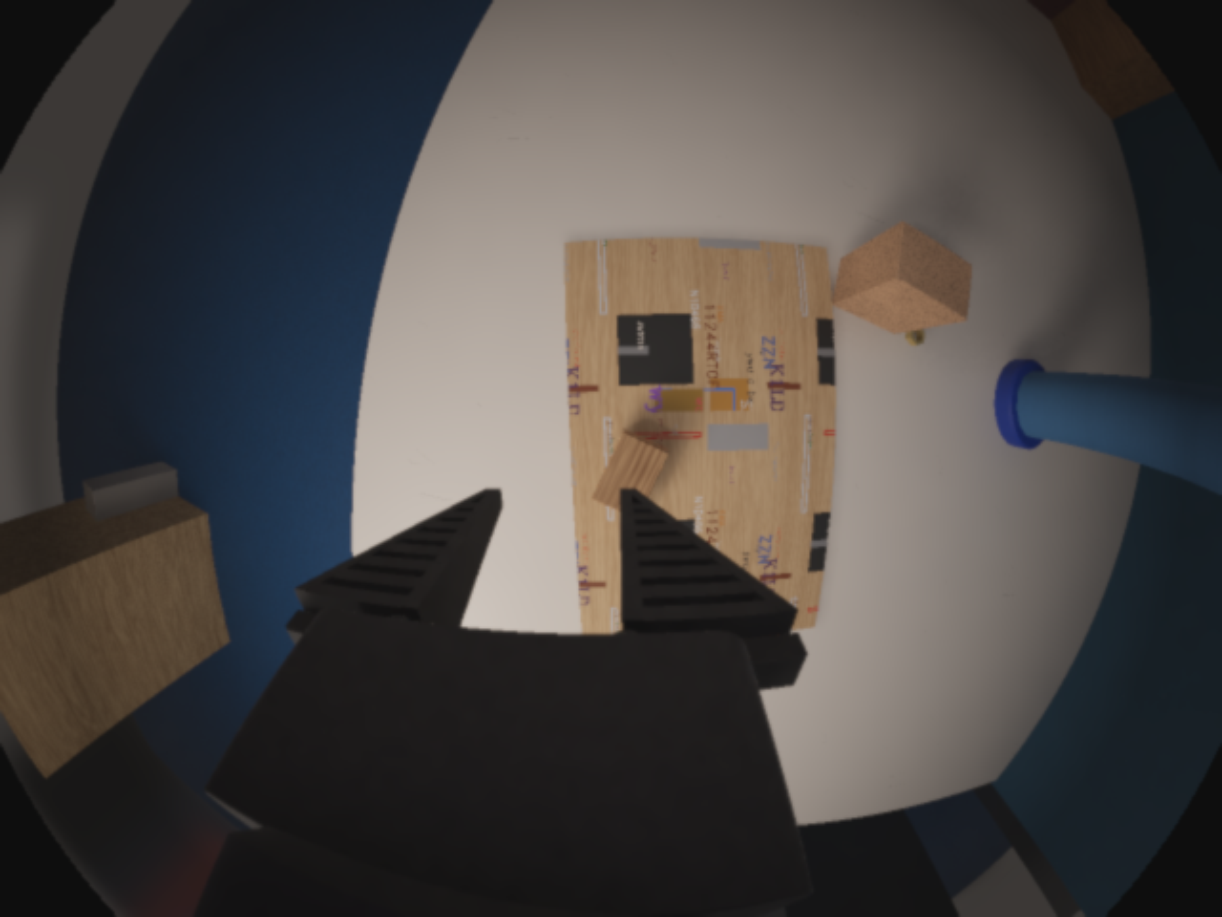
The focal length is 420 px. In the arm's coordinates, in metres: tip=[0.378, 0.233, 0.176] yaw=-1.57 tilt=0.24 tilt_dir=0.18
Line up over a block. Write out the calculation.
Block: at (631, 469)
Where the gripper would land: (605, 432)
Error right in the image ≈ 0.018 m
Error up in the image ≈ -0.023 m
Image right, in the arm's axes = (cos(yaw), sin(yaw)) = (cos(-1.57), sin(-1.57)) = (0.001, -1.000)
Image up, in the arm's axes = (-sin(yaw), cos(yaw)) = (1.000, 0.001)
Move = error right × image right + error up × image up = 0.018 × (0.001, -1.000) + (-0.023) × (1.000, 0.001) = (-0.023, -0.018) m
New position = tip + move = (0.378, 0.233) + (-0.023, -0.018) = (0.355, 0.215) m
Length of the move = √((-0.023)² + (-0.018)²) = 0.029 m
Lined up to begin with (within 0.02 m)? 0.029 ≥ 0.02, so no
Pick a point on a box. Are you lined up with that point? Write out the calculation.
Box: at (904, 281)
Where the gripper would land: (605, 432)
Error right in the image ≈ 0.183 m
Error up in the image ≈ 0.101 m
Image right, in the arm's axes = (cos(yaw), sin(yaw)) = (cos(-1.57), sin(-1.57)) = (0.001, -1.000)
Image up, in the arm's axes = (-sin(yaw), cos(yaw)) = (1.000, 0.001)
Move = error right × image right + error up × image up = 0.183 × (0.001, -1.000) + 0.101 × (1.000, 0.001) = (0.101, -0.183) m
New position = tip + move = (0.378, 0.233) + (0.101, -0.183) = (0.479, 0.050) m
Length of the move = √(0.101² + (-0.183)²) = 0.209 m
Lined up (within 0.02 m)? 0.209 ≥ 0.02, so no
